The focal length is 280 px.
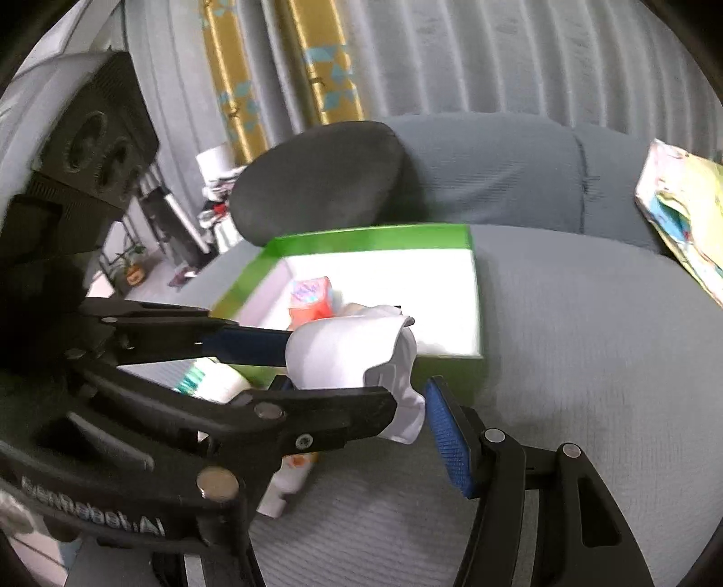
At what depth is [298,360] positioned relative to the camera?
0.405 feet

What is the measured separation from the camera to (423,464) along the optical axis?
0.521 ft

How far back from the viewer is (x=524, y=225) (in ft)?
1.347

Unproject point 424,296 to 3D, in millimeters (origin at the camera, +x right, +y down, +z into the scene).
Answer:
(66, -12, 280)

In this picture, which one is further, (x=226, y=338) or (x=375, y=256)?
(x=375, y=256)

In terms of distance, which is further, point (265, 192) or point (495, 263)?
point (265, 192)

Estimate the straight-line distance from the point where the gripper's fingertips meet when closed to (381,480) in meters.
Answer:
0.081

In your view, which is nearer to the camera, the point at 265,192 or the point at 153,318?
the point at 153,318

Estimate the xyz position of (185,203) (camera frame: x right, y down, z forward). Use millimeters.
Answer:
(-974, -588, 1260)

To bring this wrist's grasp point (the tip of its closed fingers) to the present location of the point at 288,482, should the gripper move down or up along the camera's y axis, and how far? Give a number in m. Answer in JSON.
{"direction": "down", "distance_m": 0.073}

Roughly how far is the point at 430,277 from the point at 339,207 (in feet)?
0.548

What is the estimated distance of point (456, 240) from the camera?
27.9 cm

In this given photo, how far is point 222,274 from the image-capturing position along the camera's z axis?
445mm

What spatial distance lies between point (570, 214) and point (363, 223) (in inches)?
14.64

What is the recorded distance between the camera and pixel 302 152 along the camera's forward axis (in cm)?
44.5

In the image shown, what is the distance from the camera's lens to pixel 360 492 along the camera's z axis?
152mm

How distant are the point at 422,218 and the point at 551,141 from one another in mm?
290

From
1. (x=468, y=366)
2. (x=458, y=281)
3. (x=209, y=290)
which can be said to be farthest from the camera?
(x=209, y=290)

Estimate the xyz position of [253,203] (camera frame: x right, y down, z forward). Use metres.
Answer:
(-0.190, -0.188, 0.449)

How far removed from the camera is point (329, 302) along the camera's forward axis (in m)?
0.288

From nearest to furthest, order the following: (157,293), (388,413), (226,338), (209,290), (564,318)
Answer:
(388,413)
(226,338)
(564,318)
(209,290)
(157,293)

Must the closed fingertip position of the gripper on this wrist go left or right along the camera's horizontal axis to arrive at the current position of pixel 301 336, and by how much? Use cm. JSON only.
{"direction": "left", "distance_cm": 2.9}

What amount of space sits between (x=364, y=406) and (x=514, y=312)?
0.718ft

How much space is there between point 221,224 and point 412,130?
20.18 inches

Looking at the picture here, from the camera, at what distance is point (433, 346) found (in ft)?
0.752

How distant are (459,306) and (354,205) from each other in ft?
0.656

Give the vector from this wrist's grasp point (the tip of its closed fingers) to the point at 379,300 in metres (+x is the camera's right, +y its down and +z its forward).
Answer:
(0.020, -0.045, 0.160)
